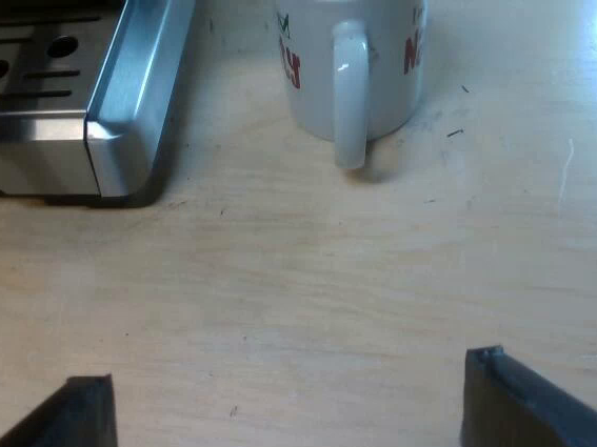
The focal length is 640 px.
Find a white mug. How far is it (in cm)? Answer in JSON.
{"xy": [353, 68], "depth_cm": 30.2}
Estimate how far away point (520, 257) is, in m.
0.321
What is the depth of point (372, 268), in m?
0.328
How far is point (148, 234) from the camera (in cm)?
35.9
